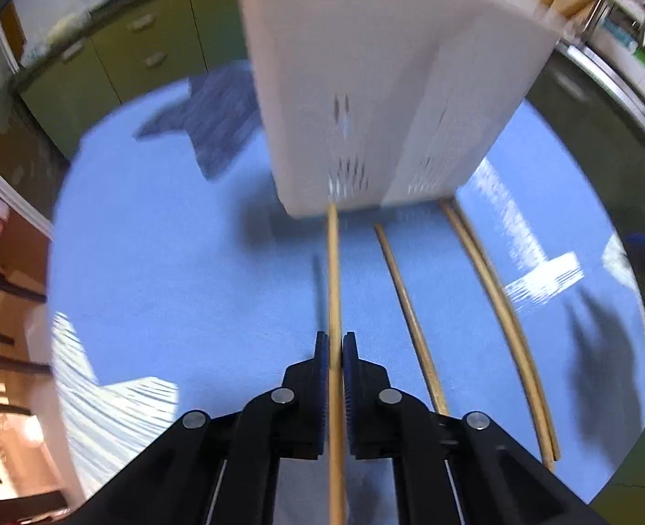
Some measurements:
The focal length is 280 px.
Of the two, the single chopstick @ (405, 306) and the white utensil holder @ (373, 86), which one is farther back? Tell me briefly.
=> The single chopstick is deeper.
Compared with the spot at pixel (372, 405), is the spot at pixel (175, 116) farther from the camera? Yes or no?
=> Yes
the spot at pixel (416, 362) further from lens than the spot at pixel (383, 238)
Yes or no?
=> No
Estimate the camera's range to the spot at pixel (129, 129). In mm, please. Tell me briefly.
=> The depth is 239 mm.
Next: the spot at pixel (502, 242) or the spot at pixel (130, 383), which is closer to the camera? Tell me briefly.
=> The spot at pixel (130, 383) is nearer the lens.
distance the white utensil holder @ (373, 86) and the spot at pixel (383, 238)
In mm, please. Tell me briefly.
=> Just about 104 mm.
